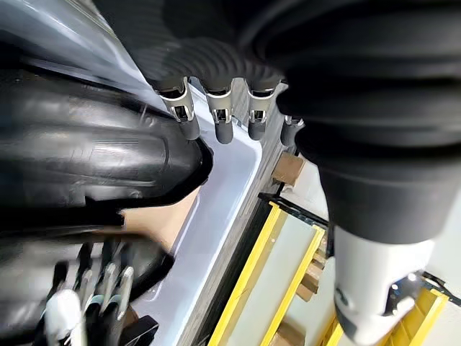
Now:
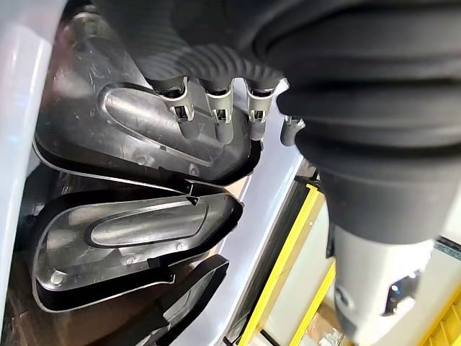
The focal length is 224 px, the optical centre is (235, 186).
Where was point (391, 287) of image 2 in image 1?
on the gripper
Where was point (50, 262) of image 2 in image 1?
out of view
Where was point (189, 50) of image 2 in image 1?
on the gripper
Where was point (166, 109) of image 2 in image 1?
[88, 134]
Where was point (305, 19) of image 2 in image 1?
on the gripper
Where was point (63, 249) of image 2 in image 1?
out of view
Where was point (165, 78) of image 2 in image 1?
on the gripper
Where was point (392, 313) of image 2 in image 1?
on the gripper
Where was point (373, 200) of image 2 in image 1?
on the gripper
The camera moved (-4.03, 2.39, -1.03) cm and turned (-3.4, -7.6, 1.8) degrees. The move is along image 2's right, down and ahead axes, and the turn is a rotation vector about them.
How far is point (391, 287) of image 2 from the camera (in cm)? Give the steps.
Same point in image 1: it moves with the camera, so can't triangulate
Depth: about 6.4 cm
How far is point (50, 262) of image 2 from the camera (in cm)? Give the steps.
Same point in image 1: out of view, so can't triangulate
Depth: about 21.7 cm
